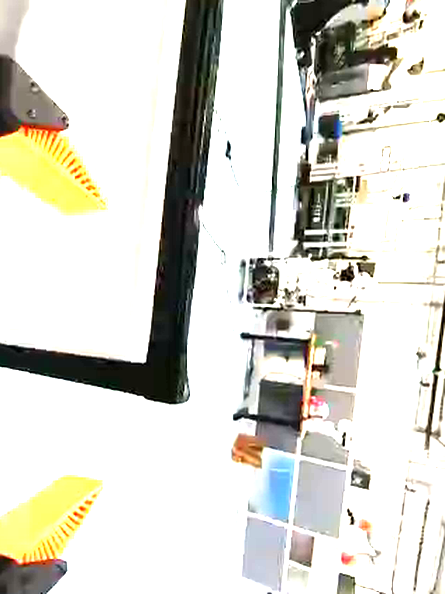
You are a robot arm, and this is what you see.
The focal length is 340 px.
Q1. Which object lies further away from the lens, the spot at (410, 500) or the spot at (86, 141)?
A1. That's the spot at (410, 500).

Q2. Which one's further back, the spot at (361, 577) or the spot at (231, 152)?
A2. It's the spot at (361, 577).

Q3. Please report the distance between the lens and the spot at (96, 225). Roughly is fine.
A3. It's 34cm away.

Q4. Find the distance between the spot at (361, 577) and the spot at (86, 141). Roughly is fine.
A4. Approximately 908cm.

